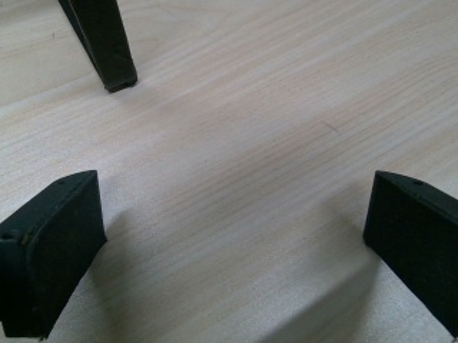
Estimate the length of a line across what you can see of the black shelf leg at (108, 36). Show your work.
Real size ≈ 1.6 cm
Edges: (85, 48), (124, 29)
Size in the image = √((124 − 85)² + (48 − 29)²) = 43 px
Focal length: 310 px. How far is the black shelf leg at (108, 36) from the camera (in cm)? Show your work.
Depth = focal length × real size ÷ size in the image = 310 × 1.6 ÷ 43 = 11.5 cm
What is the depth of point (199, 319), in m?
0.095
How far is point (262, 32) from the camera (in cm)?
15.8
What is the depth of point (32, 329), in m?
0.064
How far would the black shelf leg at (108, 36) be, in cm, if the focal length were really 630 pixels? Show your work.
Depth = focal length × real size ÷ size in the image = 630 × 1.6 ÷ 43 = 23.4 cm
